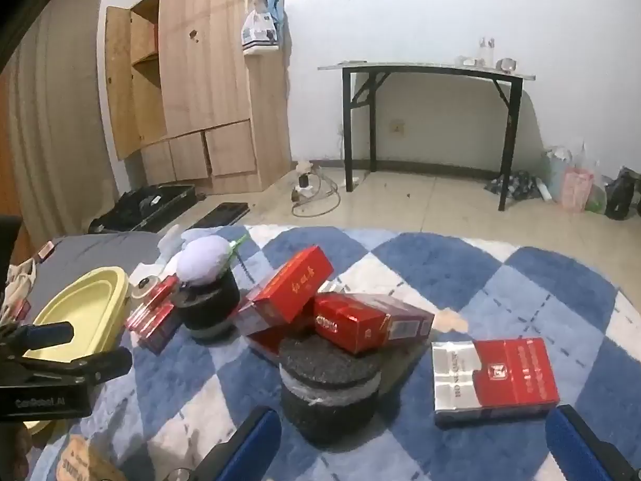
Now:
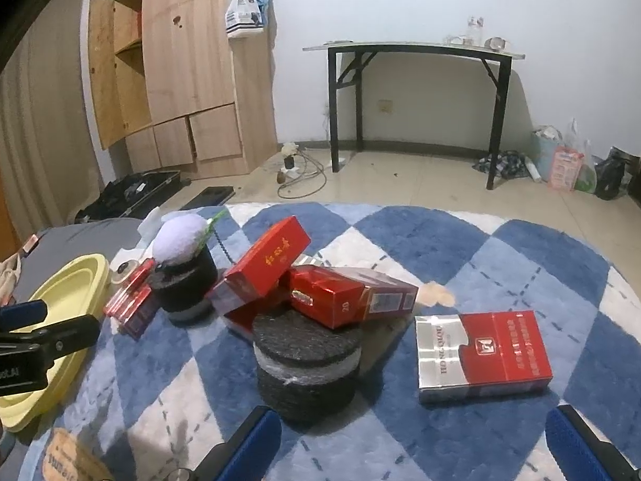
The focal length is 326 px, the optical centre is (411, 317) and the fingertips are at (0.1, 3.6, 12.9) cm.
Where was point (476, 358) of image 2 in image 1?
[489, 383]
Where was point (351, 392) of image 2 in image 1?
[371, 413]
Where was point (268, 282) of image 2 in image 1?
[294, 309]
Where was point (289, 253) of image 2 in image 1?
[313, 281]
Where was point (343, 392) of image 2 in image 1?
[362, 412]
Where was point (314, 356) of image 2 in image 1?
[338, 380]
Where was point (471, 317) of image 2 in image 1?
[484, 343]
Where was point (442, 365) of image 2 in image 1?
[456, 389]
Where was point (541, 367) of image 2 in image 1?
[548, 392]
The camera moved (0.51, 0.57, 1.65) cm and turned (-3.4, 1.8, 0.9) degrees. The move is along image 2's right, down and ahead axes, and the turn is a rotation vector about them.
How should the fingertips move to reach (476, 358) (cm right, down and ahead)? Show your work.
Match in image 1: (489, 383)
Lens distortion: small
With the camera's turn undone = (489, 383) rotated by (3.4, -1.8, -0.9) degrees = (478, 362)
Parallax in y = 362 - 358 = 4 px, too small to triangulate
Depth by eye ~ 23.7 cm
Right of the camera = (x - centre x) * depth / focal length = (476 - 411) * 23.7 / 326 = 4.7 cm
Down from the camera = (y - centre y) * depth / focal length = (358 - 317) * 23.7 / 326 = 3.0 cm
From the fingertips = (right, down, depth) - fingertips = (4.7, 3.0, 23.7) - (0.1, 3.6, 12.9) = (4.6, -0.6, 10.8) cm
Between the fingers? no
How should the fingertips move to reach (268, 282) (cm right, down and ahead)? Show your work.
Match in image 1: (294, 309)
Lens distortion: too large to triangulate
Depth by eye ~ 20.8 cm
Right of the camera ~ -9.9 cm
Down from the camera ~ -2.4 cm
From the fingertips = (right, down, depth) - fingertips = (-9.9, -2.4, 20.8) - (0.1, 3.6, 12.9) = (-10.0, -6.0, 7.9) cm
Between the fingers? no
